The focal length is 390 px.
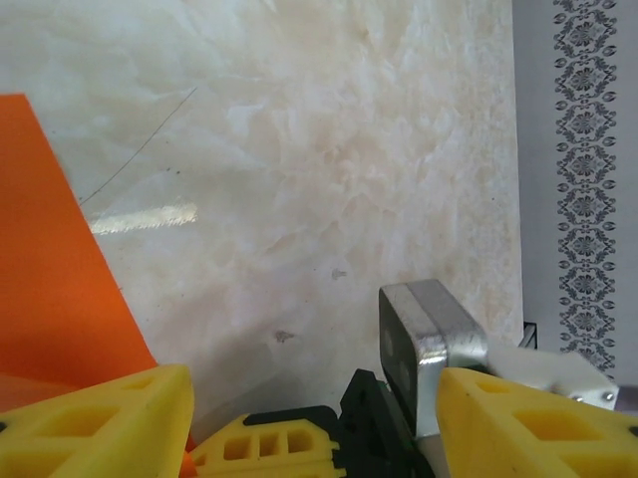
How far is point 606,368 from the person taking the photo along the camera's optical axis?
1.958 ft

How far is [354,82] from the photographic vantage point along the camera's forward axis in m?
0.241

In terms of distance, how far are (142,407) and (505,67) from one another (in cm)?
56.9

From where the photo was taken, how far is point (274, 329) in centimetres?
19.3

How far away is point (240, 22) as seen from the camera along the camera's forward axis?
17.4cm

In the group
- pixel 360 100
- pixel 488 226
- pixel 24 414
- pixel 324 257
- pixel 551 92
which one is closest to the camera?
pixel 24 414

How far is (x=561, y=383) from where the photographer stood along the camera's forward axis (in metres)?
0.108

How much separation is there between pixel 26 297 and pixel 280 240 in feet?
0.353

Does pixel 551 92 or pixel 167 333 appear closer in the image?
pixel 167 333

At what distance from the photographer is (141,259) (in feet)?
0.464

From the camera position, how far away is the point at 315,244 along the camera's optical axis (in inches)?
8.49

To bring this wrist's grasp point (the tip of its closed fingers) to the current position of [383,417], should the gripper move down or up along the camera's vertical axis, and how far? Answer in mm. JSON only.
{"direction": "down", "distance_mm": 33}

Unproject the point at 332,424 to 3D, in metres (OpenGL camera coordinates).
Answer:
(0.008, -0.070, -0.149)

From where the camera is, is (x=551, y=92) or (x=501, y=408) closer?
(x=501, y=408)

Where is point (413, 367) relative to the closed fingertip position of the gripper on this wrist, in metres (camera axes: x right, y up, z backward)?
(0.028, -0.002, -0.018)

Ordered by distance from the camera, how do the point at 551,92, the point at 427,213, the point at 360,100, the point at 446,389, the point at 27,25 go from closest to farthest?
the point at 446,389 < the point at 27,25 < the point at 360,100 < the point at 427,213 < the point at 551,92

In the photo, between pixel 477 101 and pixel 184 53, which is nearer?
pixel 184 53

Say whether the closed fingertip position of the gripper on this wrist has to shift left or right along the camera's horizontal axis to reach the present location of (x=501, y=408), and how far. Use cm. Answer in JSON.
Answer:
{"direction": "right", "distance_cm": 3.3}

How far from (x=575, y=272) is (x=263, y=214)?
1.933 ft

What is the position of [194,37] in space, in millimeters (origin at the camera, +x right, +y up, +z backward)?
(-47, 82, -156)

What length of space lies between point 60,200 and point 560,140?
64.3 cm

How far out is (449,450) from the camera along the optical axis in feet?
0.284

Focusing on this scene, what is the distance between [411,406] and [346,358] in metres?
0.123

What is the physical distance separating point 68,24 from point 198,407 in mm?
145

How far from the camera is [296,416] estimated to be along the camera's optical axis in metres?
0.151

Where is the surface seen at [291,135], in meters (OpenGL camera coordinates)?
(-0.011, 0.054, -0.200)

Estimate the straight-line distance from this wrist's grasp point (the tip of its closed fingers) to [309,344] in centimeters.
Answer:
12.1
